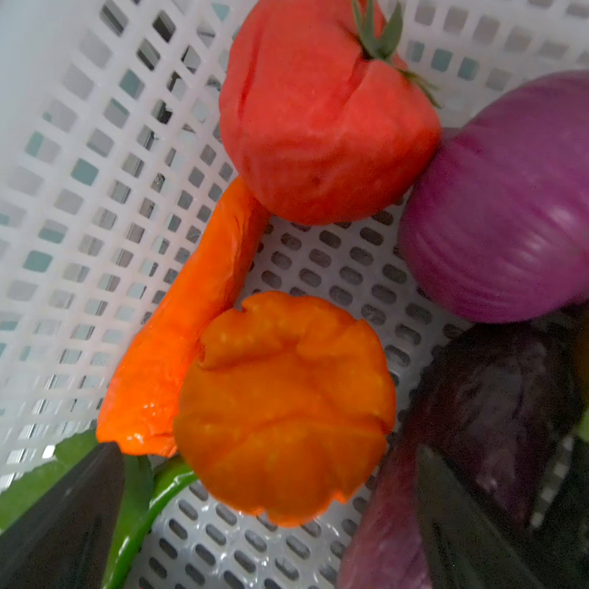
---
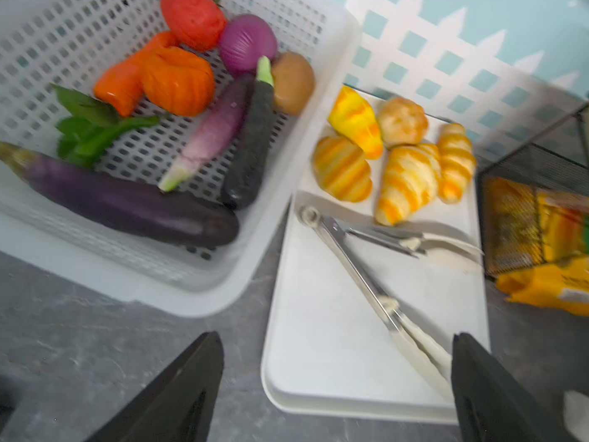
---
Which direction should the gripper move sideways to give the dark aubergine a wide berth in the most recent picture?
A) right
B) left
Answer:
A
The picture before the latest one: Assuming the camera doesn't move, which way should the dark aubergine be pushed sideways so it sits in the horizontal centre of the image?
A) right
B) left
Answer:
B
